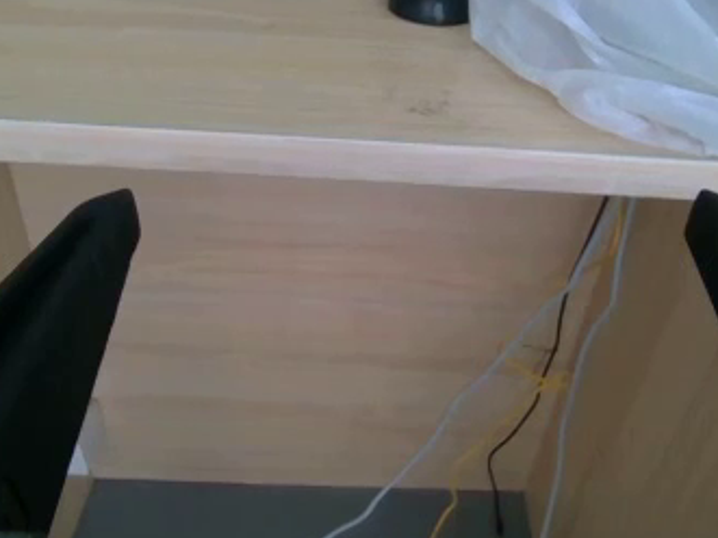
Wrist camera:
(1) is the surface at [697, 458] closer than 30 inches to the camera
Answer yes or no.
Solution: yes
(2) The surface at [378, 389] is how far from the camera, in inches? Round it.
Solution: Its depth is about 40 inches.
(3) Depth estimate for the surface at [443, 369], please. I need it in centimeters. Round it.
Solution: The depth is 98 centimeters.
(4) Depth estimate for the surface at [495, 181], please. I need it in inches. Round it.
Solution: 11 inches from the camera.
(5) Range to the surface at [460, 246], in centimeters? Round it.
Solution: About 84 centimeters from the camera.
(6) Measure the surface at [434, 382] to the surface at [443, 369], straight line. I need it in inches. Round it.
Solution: Just about 1 inch.
